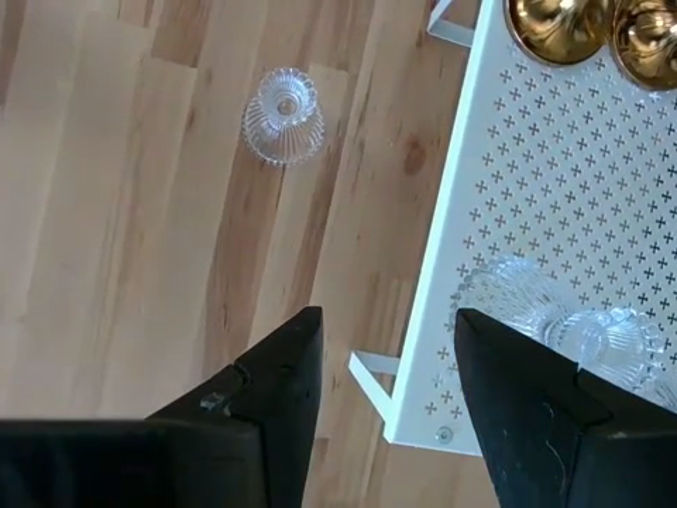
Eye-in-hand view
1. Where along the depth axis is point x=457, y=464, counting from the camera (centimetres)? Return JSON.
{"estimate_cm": 42.9}
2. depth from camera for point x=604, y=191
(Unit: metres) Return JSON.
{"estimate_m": 0.269}
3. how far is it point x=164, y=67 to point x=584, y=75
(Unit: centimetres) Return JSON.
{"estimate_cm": 31.2}
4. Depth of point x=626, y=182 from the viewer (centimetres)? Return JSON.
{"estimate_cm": 27.1}
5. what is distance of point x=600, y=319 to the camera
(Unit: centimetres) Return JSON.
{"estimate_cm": 17.0}
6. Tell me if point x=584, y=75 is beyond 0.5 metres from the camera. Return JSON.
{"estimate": false}
